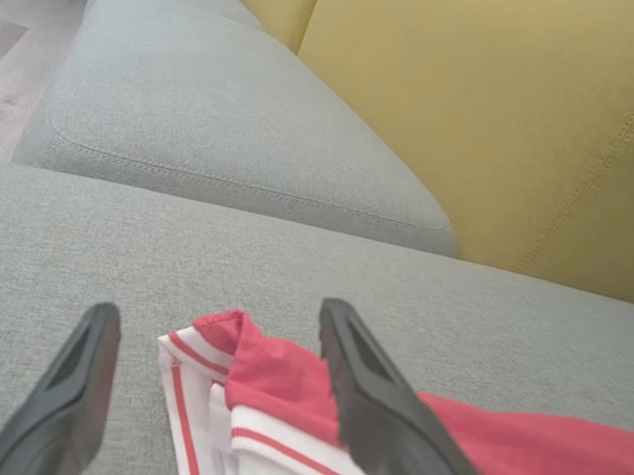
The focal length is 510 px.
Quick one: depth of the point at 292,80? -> The depth is 37.7in.
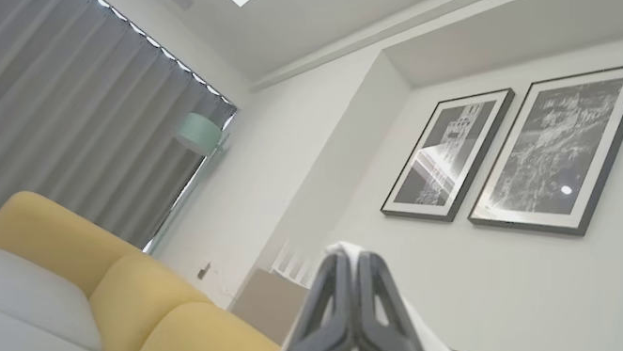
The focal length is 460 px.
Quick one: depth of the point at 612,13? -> The depth is 60.7in.
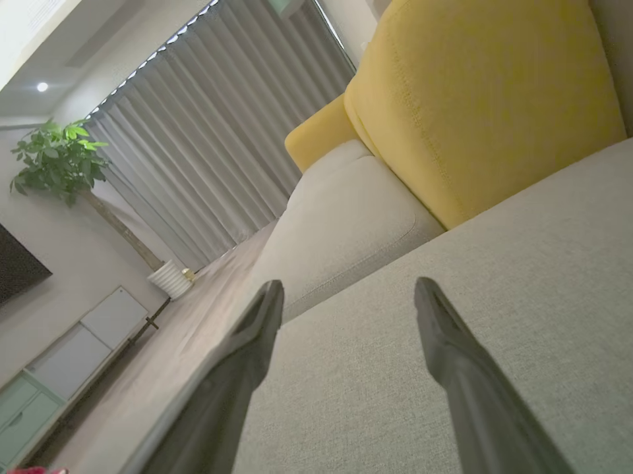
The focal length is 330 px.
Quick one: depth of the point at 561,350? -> The depth is 7.7in.
